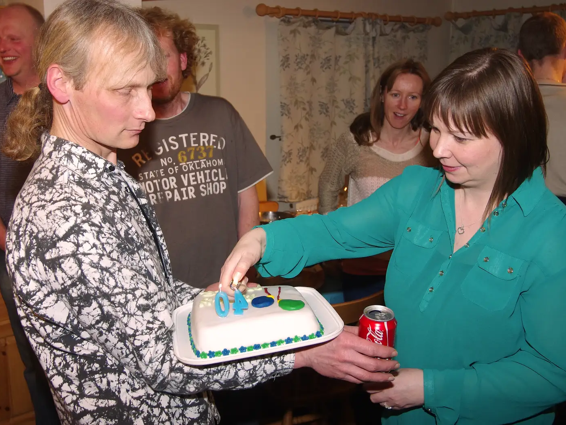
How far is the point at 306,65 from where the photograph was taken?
468 centimetres

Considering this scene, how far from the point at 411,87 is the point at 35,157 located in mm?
2040

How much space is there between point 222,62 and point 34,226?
3.56 meters

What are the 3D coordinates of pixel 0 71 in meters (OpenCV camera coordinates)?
(-1.63, -0.81, 2.82)

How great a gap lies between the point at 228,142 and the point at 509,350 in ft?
4.69

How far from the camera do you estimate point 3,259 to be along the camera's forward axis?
2.47 m

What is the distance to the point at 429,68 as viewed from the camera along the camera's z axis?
611cm

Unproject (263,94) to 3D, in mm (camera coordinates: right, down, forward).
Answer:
(-183, -1106, 4626)

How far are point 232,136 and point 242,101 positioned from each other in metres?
2.37

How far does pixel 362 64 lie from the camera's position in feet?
16.6

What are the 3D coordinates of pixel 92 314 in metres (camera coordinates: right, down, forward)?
(-0.40, 0.21, 1.03)

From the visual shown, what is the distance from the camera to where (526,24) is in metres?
2.93

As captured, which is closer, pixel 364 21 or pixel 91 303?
pixel 91 303

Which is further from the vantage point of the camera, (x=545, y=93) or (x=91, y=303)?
(x=545, y=93)

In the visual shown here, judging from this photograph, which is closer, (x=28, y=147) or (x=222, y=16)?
(x=28, y=147)

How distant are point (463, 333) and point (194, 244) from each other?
1.20 m

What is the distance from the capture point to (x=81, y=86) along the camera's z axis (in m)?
1.10

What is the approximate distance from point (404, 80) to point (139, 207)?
192 cm

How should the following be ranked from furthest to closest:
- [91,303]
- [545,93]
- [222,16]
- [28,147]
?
[222,16] → [545,93] → [28,147] → [91,303]

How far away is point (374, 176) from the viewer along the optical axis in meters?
2.69

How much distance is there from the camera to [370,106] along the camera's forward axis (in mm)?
2886

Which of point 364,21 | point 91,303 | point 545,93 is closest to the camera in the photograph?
point 91,303

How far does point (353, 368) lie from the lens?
1.16 meters
